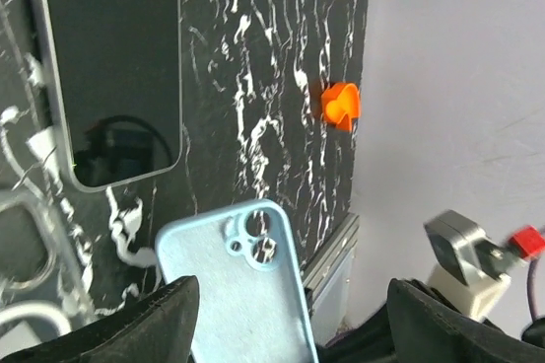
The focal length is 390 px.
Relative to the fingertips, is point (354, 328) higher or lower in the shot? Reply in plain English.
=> Point (354, 328) is lower in the shot.
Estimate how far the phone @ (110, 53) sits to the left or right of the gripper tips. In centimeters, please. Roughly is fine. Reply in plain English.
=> Lining my fingers up with the phone @ (110, 53) takes a sideways move of 9 cm left.
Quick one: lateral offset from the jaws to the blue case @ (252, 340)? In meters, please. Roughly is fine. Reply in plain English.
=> Compared with the fingertips, the blue case @ (252, 340) sits off to the side by 0.03 m left.
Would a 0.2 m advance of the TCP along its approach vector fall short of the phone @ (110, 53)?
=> no
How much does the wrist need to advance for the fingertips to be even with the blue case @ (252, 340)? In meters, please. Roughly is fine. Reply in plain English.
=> Projected onto the approach axis, the distance from the fingertips to the blue case @ (252, 340) comes to 0.03 m.
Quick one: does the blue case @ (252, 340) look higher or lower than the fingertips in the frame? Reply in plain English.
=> In the frame, the blue case @ (252, 340) appears lower than the fingertips.
